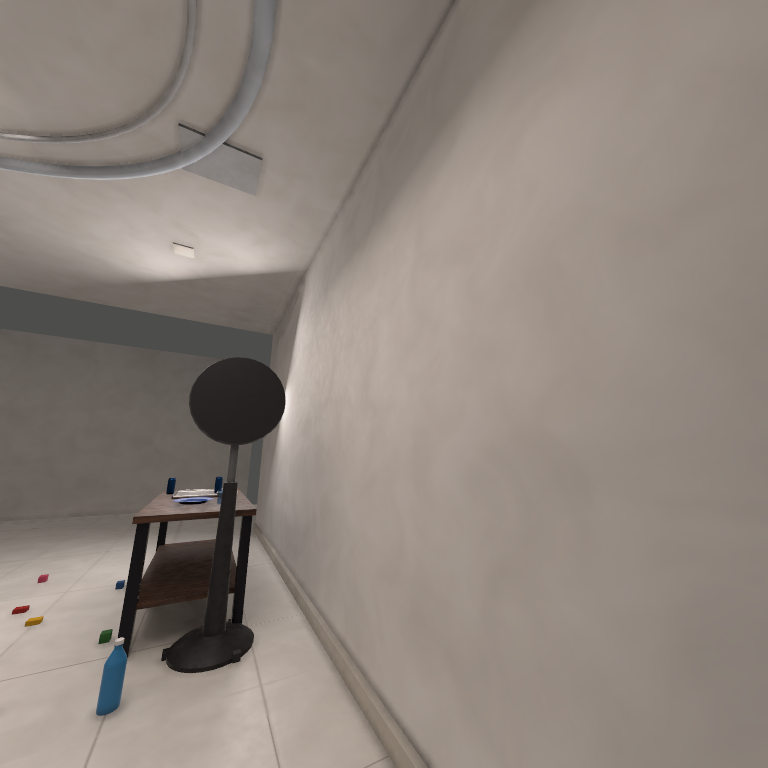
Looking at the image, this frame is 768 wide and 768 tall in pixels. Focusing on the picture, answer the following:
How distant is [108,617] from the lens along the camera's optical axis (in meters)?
2.117

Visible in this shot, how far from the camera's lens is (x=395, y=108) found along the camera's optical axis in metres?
1.895

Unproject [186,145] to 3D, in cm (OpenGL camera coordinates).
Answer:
(-131.9, 159.2, -211.7)

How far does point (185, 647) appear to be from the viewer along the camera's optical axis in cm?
170.3

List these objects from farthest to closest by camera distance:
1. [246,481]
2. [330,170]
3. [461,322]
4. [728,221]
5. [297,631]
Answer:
[246,481] → [330,170] → [297,631] → [461,322] → [728,221]

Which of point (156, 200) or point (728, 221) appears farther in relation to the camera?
point (156, 200)

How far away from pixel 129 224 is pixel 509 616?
12.904ft

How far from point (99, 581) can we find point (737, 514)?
13.106ft

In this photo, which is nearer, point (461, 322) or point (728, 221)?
point (728, 221)

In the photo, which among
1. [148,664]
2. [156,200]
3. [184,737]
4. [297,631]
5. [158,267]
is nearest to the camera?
[184,737]

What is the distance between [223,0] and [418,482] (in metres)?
2.327

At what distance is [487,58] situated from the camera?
119.0 centimetres

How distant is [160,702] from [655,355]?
2250 mm

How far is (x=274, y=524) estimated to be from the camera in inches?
139.50

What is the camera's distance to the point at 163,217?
2794 mm

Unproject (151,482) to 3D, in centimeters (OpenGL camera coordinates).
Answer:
(-436.8, -185.1, -595.6)

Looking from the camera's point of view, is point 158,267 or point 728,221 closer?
point 728,221

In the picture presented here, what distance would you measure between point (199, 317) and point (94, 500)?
12.610 ft

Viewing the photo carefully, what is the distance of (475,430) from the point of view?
3.361ft

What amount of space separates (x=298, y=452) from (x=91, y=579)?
80.15 inches

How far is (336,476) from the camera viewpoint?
6.736ft

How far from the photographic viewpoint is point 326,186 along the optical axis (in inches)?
96.49

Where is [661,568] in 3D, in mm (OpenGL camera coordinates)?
(507, -337, -579)
